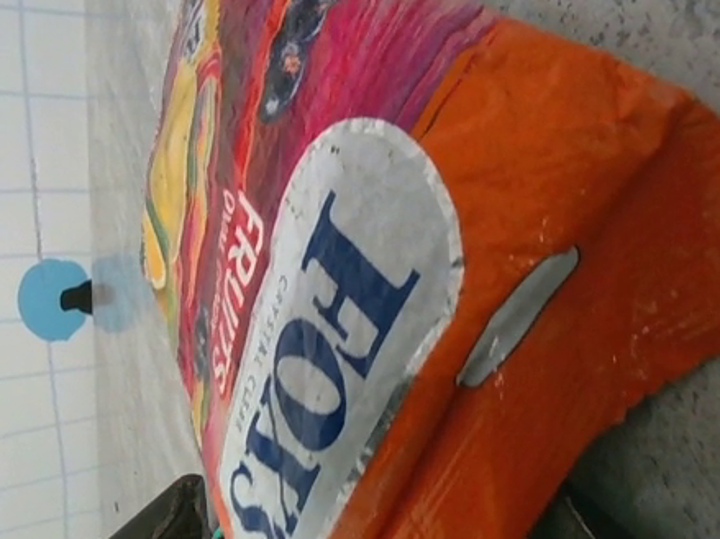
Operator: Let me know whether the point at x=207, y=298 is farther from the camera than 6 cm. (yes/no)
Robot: Yes.
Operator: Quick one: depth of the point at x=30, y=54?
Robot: Around 44.6 cm.
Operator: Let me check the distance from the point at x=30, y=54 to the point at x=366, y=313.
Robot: Around 45.7 cm.
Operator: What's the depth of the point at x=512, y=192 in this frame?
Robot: Around 7.1 cm.
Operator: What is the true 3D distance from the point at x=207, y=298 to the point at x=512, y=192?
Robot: Around 7.8 cm.
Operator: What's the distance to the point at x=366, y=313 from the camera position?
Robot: Around 8.5 cm.
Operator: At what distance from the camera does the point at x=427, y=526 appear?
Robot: Around 8.8 cm.
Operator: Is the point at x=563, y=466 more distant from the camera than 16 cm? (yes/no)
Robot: No.
